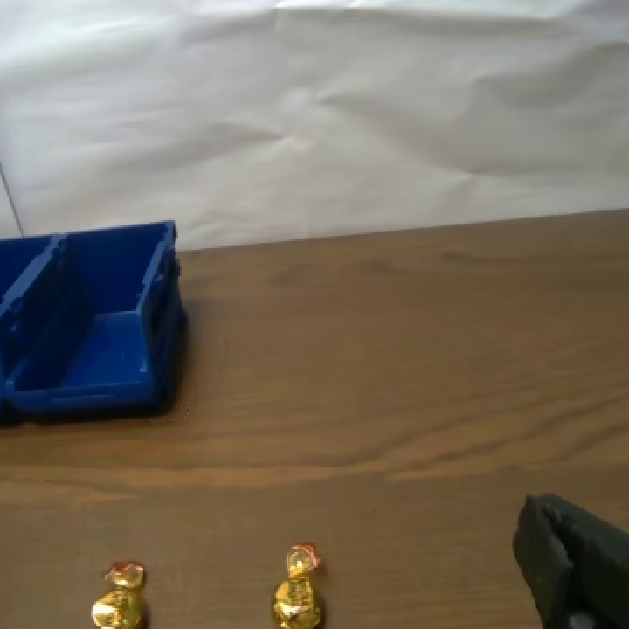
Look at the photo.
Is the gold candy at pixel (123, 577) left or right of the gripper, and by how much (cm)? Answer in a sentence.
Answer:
Laterally, the gold candy at pixel (123, 577) lies away from the gripper tips by 6.6 cm left.
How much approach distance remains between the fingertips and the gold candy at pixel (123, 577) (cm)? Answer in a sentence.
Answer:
The forward offset of the gold candy at pixel (123, 577) from the gripper's fingertips along the tool axis is 10.7 cm.
